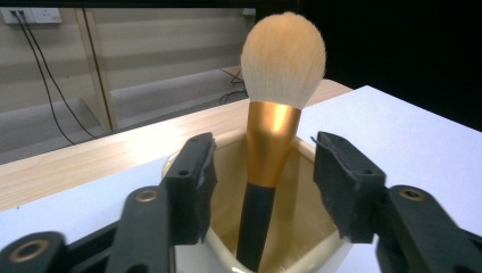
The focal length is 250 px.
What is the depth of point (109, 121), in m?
1.346
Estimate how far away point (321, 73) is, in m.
0.134
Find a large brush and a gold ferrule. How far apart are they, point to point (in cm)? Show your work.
Large brush: pixel (283, 57), depth ≈ 12.2 cm
Gold ferrule: pixel (273, 117), depth ≈ 13.1 cm
Gap across the image ≈ 3.0 cm
Depth gap = 13.1 − 12.2 = 0.9 cm
Distance = √(gap across the image² + depth gap²) = √(3.0² + 0.9²) = 3.1 cm
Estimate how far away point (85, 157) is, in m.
0.295
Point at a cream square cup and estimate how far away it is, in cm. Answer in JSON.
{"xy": [297, 218], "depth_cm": 16.2}
